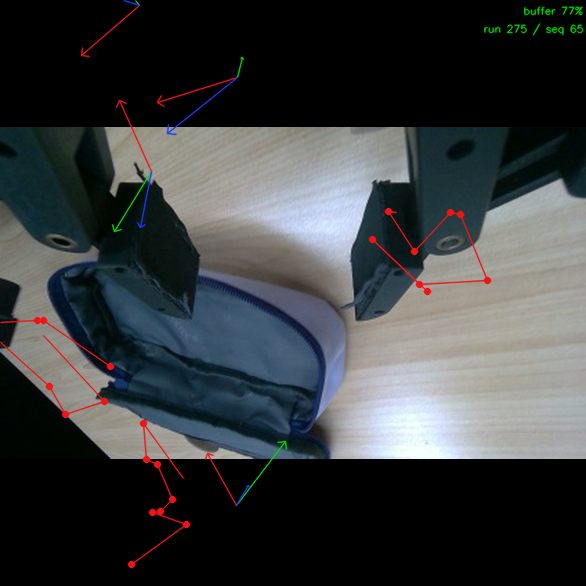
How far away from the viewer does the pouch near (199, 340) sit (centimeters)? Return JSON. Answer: {"result_cm": 25.2}
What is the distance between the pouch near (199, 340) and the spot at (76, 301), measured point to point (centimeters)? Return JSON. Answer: {"result_cm": 9.9}
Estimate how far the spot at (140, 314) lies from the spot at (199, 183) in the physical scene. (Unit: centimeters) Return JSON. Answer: {"result_cm": 13.5}
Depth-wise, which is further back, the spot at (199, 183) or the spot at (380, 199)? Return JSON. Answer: {"result": "spot at (199, 183)"}
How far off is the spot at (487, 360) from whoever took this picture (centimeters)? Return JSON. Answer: {"result_cm": 18.5}
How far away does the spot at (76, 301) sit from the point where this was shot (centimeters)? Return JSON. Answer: {"result_cm": 23.4}
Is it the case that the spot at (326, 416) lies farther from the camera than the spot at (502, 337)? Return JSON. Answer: {"result": true}
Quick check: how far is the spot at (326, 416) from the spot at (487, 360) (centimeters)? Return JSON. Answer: {"result_cm": 13.6}
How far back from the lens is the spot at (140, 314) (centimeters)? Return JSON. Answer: {"result_cm": 25.8}
